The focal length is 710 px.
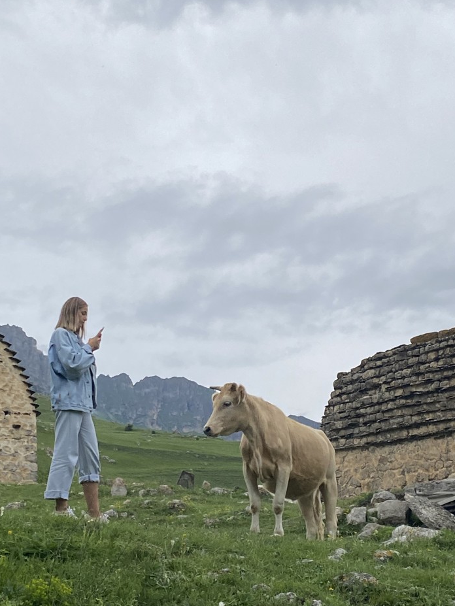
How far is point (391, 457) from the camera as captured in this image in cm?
2170

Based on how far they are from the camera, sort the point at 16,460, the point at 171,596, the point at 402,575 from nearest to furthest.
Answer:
the point at 171,596, the point at 402,575, the point at 16,460

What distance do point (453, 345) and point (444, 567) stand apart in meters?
13.5

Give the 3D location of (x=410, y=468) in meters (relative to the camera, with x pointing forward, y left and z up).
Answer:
(20.99, -5.48, -4.95)

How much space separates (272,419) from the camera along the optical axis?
13384mm

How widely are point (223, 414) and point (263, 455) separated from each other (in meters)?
1.13

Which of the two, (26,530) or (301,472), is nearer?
(26,530)

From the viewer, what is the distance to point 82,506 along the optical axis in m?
16.8

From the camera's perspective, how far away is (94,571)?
6600mm

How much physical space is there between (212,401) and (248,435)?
950 millimetres

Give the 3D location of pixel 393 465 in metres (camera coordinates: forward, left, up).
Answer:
(21.57, -5.09, -5.01)

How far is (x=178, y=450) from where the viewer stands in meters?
52.6

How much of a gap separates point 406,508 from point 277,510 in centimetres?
323

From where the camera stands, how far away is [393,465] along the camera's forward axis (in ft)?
70.8

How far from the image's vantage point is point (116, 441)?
55.8m

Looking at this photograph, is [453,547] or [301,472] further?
[301,472]

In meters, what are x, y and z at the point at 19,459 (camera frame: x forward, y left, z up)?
(27.51, 8.23, -6.20)

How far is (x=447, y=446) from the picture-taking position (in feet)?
66.5

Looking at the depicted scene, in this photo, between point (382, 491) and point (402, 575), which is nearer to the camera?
point (402, 575)

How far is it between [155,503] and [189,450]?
3829 centimetres

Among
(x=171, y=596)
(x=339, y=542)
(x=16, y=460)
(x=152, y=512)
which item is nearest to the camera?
(x=171, y=596)

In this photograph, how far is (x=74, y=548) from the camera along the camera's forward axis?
7199mm

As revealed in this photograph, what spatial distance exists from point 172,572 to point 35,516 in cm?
248
